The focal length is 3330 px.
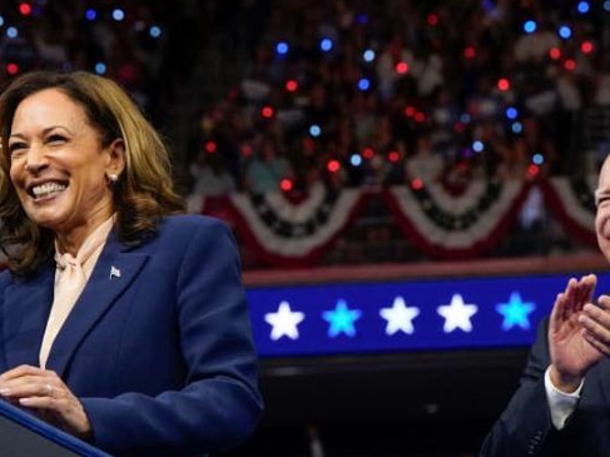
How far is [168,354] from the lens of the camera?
5100 millimetres

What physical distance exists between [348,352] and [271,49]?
3.92m

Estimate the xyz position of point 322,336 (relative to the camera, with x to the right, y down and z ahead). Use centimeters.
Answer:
(11, 69, 2137)

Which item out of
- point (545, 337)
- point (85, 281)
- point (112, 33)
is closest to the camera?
point (85, 281)

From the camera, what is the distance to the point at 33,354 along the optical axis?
5.13 metres

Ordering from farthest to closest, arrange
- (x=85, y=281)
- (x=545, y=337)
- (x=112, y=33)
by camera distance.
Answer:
(x=112, y=33), (x=545, y=337), (x=85, y=281)

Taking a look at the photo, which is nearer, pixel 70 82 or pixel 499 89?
pixel 70 82

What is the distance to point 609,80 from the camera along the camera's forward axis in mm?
22082

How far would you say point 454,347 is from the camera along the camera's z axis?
21.4 m

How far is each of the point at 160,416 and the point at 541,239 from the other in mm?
15921

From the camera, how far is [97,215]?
5343 mm

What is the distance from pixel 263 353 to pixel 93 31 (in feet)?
15.4

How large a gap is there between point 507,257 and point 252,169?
1875 mm

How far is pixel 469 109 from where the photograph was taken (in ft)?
72.6

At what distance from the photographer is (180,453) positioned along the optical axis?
483 centimetres

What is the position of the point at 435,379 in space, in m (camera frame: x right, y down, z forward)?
(0.90, 1.04, 22.90)

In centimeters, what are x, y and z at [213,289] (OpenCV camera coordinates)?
(-14, 9, 513)

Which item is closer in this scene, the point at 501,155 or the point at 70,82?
the point at 70,82

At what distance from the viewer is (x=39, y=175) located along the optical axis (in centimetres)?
524

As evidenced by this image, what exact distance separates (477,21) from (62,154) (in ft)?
61.1

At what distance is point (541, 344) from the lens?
6233 mm

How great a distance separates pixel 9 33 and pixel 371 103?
3440mm

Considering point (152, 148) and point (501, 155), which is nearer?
point (152, 148)
